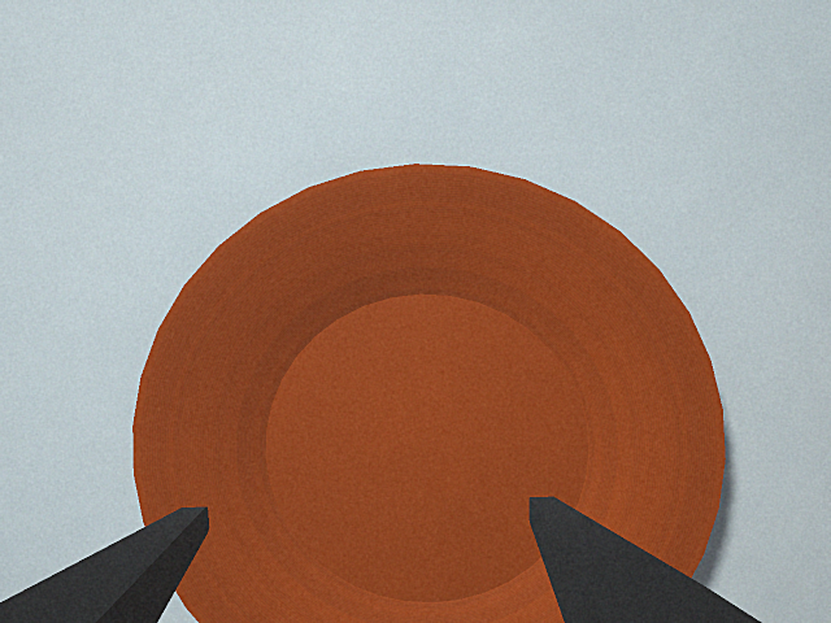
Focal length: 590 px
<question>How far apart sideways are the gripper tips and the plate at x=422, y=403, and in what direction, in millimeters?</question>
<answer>14 millimeters right</answer>
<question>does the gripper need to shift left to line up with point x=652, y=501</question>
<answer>no</answer>
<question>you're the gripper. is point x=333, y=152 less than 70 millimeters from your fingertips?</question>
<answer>no</answer>
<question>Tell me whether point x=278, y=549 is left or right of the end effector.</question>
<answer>left</answer>
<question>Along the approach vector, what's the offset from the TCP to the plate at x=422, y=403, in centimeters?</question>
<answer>13.1 centimeters</answer>
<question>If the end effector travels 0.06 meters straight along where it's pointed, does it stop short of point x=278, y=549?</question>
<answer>yes</answer>
